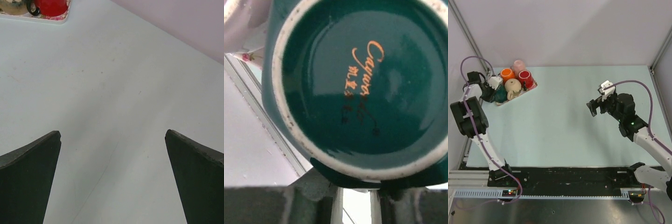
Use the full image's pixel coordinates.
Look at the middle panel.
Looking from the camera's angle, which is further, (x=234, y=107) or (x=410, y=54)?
(x=234, y=107)

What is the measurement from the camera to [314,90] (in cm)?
6.6

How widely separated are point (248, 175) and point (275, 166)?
3.5cm

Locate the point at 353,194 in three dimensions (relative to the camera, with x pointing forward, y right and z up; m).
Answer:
(0.211, 0.016, -0.074)

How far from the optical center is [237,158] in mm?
246

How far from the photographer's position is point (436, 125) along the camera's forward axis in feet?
0.194

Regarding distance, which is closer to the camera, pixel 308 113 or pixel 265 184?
pixel 308 113

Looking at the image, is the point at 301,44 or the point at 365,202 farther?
the point at 365,202

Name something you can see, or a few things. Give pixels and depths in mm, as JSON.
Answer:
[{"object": "green mug", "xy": [372, 77], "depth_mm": 62}]

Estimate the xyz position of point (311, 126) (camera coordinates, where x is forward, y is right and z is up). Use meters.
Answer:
(0.068, -0.007, -0.004)

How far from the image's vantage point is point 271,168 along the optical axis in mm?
271

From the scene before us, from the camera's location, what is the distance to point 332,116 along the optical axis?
0.066 metres

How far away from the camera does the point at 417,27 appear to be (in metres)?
0.056

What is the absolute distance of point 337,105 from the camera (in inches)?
2.57

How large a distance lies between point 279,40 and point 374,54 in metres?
0.025

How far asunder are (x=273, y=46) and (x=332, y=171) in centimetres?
3.9

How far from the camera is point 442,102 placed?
5.8cm

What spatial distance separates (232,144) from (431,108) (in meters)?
0.231
